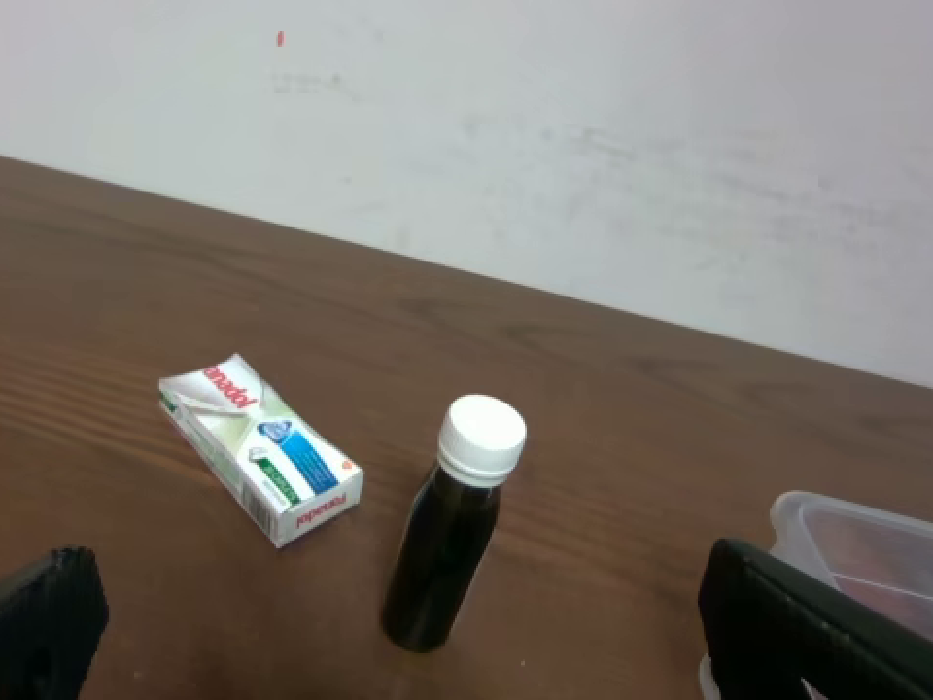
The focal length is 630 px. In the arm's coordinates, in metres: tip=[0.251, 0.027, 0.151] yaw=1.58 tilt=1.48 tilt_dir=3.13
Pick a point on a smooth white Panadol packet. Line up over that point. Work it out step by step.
Smooth white Panadol packet: at (290, 477)
Spot straight below the gripper: below the picture
Error right in the picture ≈ -0.016 m
Error up in the picture ≈ 0.157 m
Picture right, in the arm's axes = (cos(yaw), sin(yaw)) = (cos(1.58), sin(1.58)) = (-0.009, 1.000)
Picture up, in the arm's axes = (-sin(yaw), cos(yaw)) = (-1.000, -0.009)
Move = error right × picture right + error up × picture up = -0.016 × (-0.009, 1.000) + 0.157 × (-1.000, -0.009) = (-0.157, -0.017) m
New position = tip + move = (0.251, 0.027) + (-0.157, -0.017) = (0.094, 0.010) m
Length of the move = √((-0.157)² + (-0.017)²) = 0.158 m
Already lined up (within 0.02 m)? 0.158 ≥ 0.02, so no
